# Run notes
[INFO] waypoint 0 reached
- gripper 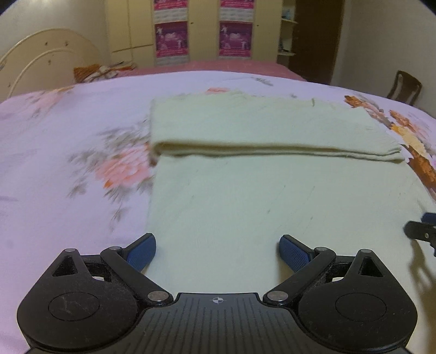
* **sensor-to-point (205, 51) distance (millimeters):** 2028
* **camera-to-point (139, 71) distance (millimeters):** 1652
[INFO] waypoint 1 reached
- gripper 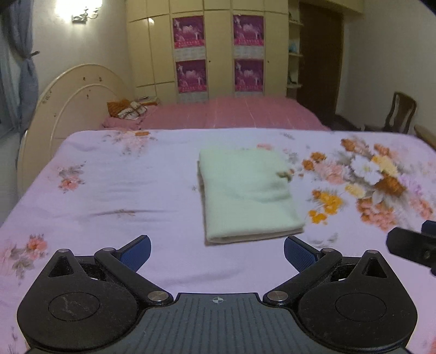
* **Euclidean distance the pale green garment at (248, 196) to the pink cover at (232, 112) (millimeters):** 1451
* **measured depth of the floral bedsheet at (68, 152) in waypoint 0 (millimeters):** 203
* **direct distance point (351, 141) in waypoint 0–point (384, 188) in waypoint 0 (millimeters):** 80
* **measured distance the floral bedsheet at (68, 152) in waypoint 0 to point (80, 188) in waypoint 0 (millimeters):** 73
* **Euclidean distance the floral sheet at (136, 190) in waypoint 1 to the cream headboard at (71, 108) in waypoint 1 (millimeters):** 1246
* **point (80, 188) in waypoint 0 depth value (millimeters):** 174
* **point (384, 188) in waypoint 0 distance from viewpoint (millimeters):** 177
